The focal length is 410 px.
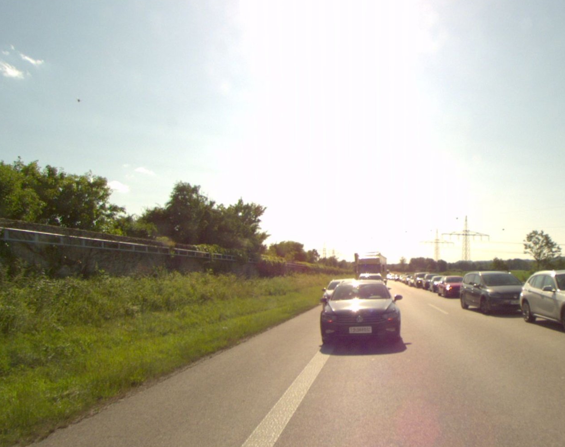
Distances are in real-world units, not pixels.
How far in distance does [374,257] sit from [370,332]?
32.0 m

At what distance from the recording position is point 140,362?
9124mm

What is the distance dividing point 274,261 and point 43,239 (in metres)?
23.1

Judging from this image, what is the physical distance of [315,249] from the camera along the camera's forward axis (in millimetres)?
64384

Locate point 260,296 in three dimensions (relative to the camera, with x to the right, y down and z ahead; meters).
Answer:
(-1.08, 4.29, 24.35)

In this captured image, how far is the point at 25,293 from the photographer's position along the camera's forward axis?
10.9m

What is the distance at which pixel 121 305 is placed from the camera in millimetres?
12862

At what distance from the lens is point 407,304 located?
849 inches

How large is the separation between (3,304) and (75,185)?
22.8 ft

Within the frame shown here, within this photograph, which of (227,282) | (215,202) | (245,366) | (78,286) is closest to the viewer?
(245,366)

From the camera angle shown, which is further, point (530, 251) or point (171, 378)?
point (530, 251)

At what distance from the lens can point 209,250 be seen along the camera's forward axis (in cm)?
2237

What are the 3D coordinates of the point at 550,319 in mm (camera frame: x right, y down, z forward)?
(6873, 2388, 9164)

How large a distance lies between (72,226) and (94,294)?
4174 mm

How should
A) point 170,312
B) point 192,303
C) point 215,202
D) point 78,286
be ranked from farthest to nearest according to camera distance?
point 215,202 → point 192,303 → point 170,312 → point 78,286

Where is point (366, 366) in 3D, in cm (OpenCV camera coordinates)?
(156, 262, 717)

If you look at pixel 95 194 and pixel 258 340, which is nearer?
pixel 258 340

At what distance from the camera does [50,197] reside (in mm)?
15065

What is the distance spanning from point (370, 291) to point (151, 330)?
6310mm

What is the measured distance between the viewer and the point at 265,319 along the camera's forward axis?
15826mm

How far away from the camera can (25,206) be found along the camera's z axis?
13.4 m

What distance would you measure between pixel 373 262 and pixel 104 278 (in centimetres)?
2895

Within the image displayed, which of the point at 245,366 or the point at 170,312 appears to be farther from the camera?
the point at 170,312
